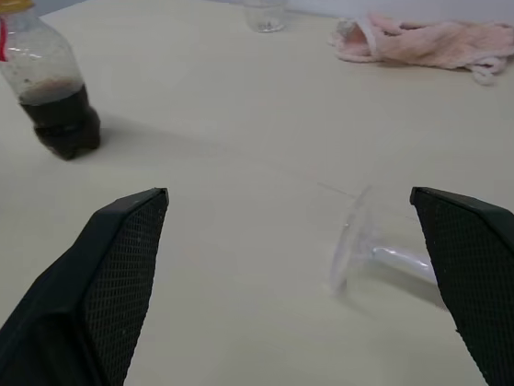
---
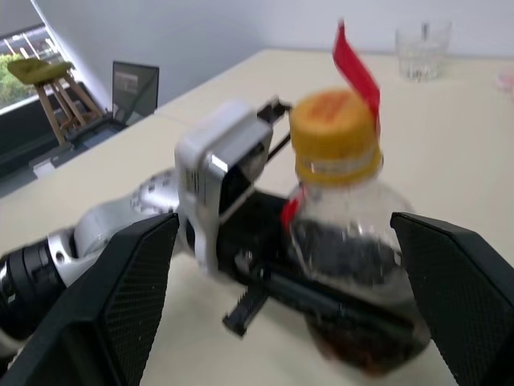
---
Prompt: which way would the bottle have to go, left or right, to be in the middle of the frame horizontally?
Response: Left

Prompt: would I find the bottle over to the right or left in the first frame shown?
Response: Left

